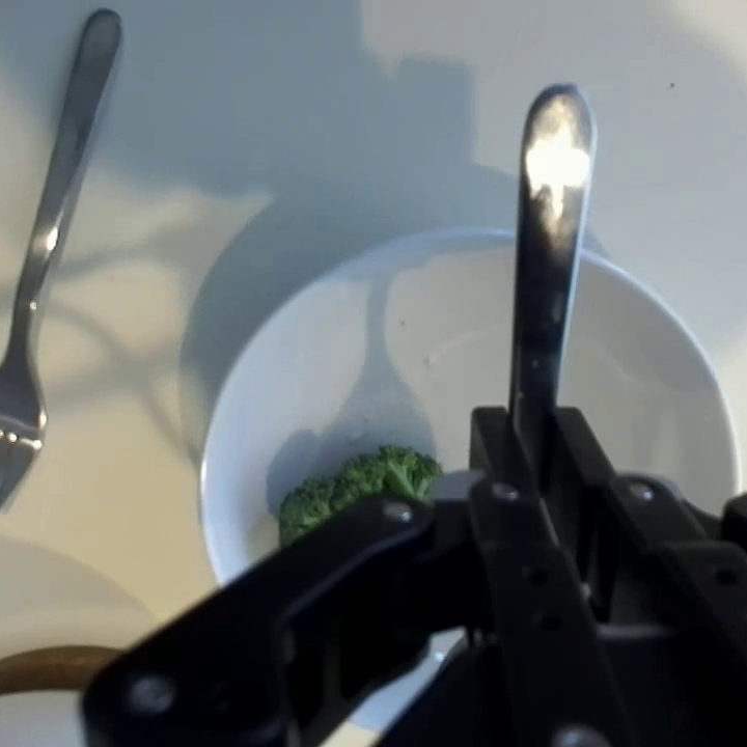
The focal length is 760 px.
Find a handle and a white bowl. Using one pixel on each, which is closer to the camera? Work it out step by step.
Handle: pixel (553, 157), depth: about 14.7 cm
White bowl: pixel (374, 361), depth: about 29.8 cm
Depths: 14.7 < 29.8
Closer: handle
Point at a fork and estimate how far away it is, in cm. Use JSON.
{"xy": [4, 426], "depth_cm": 29.9}
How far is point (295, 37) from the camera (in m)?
0.28
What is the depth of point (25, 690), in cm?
30.9
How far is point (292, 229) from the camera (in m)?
0.29
